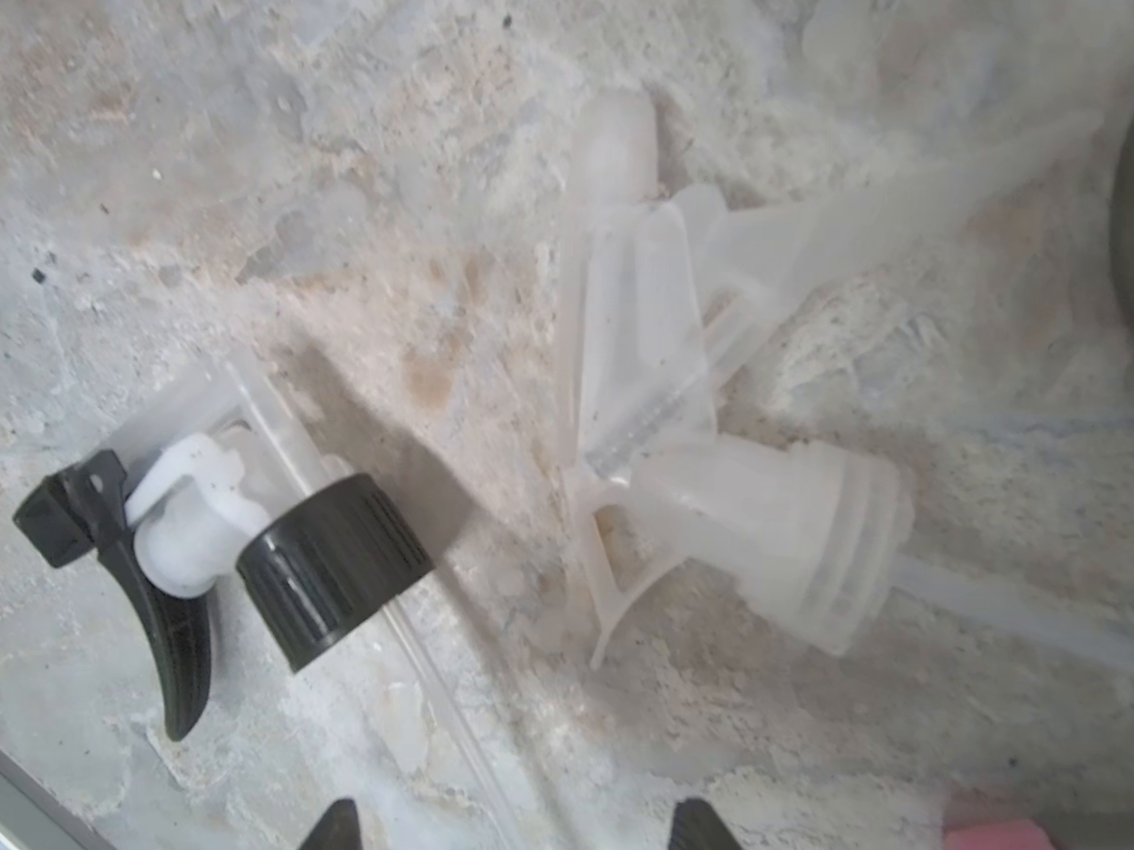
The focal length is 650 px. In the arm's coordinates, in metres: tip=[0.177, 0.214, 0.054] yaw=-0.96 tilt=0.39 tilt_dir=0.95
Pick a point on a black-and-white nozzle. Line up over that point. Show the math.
Black-and-white nozzle: at (235, 543)
Spot straight below the gripper: (549, 690)
Error right in the picture ≈ -0.059 m
Error up in the picture ≈ 0.031 m
Picture right, in the arm's axes = (cos(yaw), sin(yaw)) = (cos(-0.96), sin(-0.96)) = (0.574, -0.819)
Picture up, in the arm's axes = (-sin(yaw), cos(yaw)) = (0.819, 0.574)
Move = error right * picture right + error up * picture up = -0.059 * (0.574, -0.819) + 0.031 * (0.819, 0.574) = (-0.008, 0.066) m
Goal = tip + move = (0.177, 0.214) + (-0.008, 0.066) = (0.169, 0.280) m
Distance to move = sqrt((-0.008)^2 + 0.066^2) = 0.066 m
Lined up before moving (within 0.02 m)? 0.066 >= 0.02, so no
